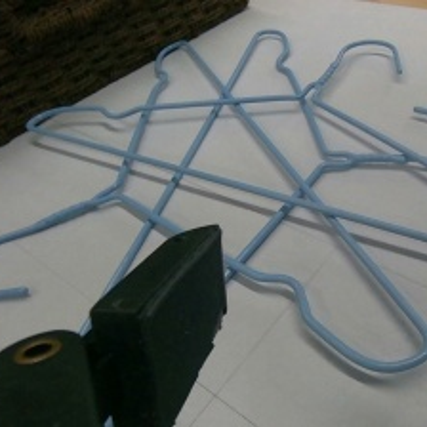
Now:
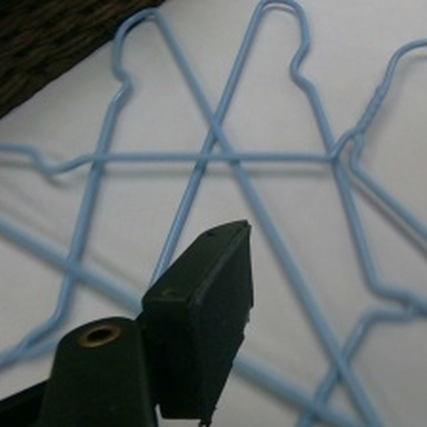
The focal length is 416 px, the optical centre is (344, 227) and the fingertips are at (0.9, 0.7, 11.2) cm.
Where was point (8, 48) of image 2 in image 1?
[90, 55]
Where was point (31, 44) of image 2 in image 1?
[104, 55]
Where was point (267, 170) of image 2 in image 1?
[259, 112]
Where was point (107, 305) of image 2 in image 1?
[150, 182]
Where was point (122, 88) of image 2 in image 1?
[161, 81]
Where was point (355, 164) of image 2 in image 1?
[316, 102]
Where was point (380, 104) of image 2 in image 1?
[333, 71]
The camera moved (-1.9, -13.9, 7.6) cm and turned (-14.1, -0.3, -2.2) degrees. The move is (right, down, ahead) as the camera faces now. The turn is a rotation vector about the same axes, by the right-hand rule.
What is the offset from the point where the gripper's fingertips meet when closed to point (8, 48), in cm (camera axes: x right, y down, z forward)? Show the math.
Match in image 1: (90, 55)
Lens distortion: small
Corrected for the turn = (90, 55) rotated by (14.1, 0.3, 2.2) degrees = (64, -93)
Shift in y = -93 - 48 = -141 px
Pixels from centre = -93 - 227 = -320 px
Depth = (focal length × move down - pixels from centre × move ahead) / shift = (416 × (-13.9) - (-320) × 7.6) / (-141) = (-5782.4 - (-2432)) / (-141) = -3350.4 / (-141) = 23.8 cm
Right of the camera ≈ -19.4 cm
Down from the camera ≈ -10.4 cm
Offset = (right, down, depth) - fingertips = (-19.4, -10.4, 23.8) - (0.9, 0.7, 11.2) = (-20.3, -11.1, 12.6) cm
Between the fingers? no
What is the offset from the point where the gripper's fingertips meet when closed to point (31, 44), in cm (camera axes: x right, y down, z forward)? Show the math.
Match in image 1: (104, 55)
Lens distortion: small
Corrected for the turn = (104, 55) rotated by (14.1, 0.3, 2.2) degrees = (80, -92)
Shift in y = -92 - 44 = -136 px
Pixels from centre = -92 - 227 = -319 px
Depth = (focal length × move down - pixels from centre × move ahead) / shift = (416 × (-13.9) - (-319) × 7.6) / (-136) = (-5782.4 - (-2424.4)) / (-136) = -3358 / (-136) = 24.7 cm
Right of the camera ≈ -18.8 cm
Down from the camera ≈ -11.0 cm
Offset = (right, down, depth) - fingertips = (-18.8, -11.0, 24.7) - (0.9, 0.7, 11.2) = (-19.7, -11.7, 13.5) cm
Between the fingers? no
